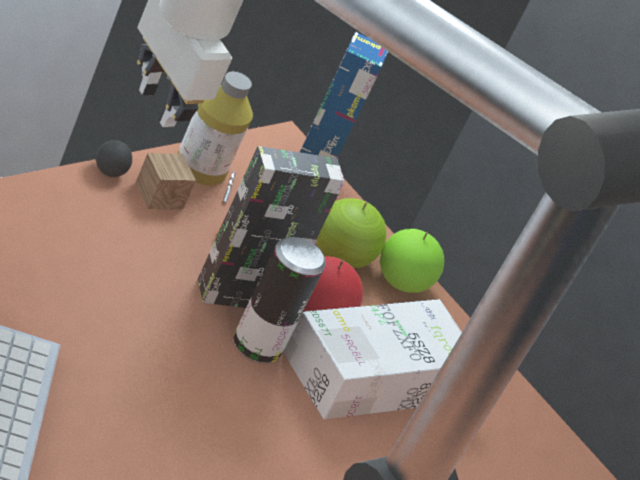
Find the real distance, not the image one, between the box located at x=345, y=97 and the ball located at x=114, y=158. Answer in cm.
27 cm
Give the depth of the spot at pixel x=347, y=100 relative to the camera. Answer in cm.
231 cm
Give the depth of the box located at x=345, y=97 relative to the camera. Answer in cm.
231 cm
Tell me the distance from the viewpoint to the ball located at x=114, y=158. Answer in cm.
223 cm
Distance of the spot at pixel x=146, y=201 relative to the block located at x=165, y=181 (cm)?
4 cm
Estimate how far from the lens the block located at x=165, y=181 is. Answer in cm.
222 cm
